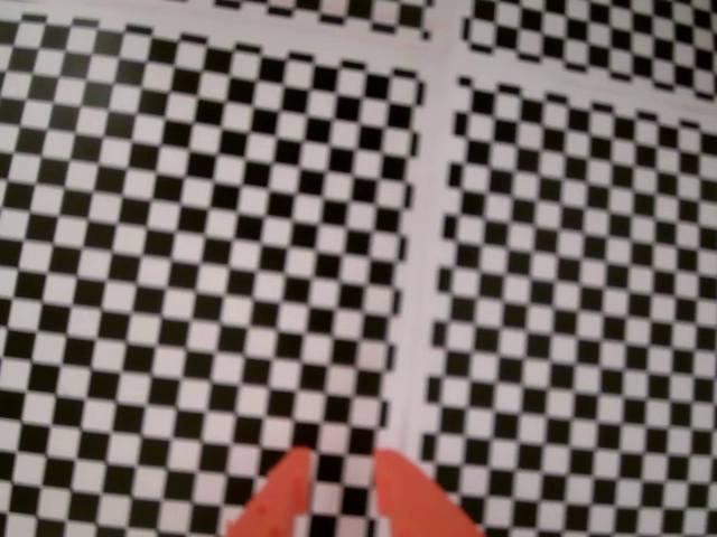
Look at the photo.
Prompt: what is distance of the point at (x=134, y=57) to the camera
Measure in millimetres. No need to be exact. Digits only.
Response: 93

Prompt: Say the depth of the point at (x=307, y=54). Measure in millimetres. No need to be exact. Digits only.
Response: 97

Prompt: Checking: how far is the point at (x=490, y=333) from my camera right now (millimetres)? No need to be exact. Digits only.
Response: 97

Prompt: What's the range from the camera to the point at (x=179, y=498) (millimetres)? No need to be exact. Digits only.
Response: 88

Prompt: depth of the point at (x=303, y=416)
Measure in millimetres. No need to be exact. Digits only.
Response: 92

